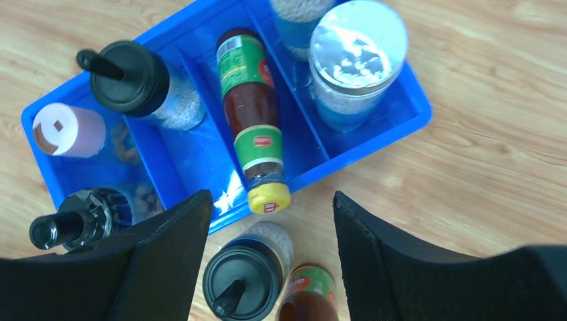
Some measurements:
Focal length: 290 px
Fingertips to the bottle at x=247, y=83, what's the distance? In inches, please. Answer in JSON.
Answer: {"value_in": 5.4}
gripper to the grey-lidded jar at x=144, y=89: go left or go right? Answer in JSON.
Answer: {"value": "left"}
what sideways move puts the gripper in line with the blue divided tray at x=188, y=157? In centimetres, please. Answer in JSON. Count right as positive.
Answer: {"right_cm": -10.6}
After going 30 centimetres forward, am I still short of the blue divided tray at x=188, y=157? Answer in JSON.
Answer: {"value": false}
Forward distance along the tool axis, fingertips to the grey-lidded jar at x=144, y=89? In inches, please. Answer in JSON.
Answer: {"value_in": 4.5}
